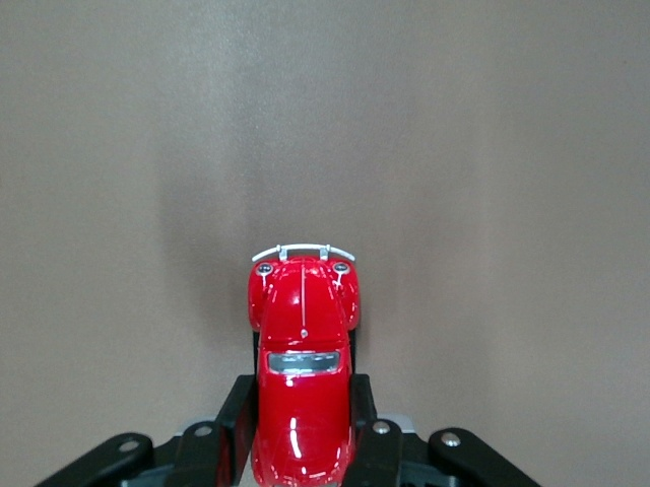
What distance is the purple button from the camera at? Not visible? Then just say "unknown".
unknown
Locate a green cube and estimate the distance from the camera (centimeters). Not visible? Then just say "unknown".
unknown
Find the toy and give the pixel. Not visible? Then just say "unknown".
(303, 344)
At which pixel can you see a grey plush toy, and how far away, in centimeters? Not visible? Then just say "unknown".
unknown
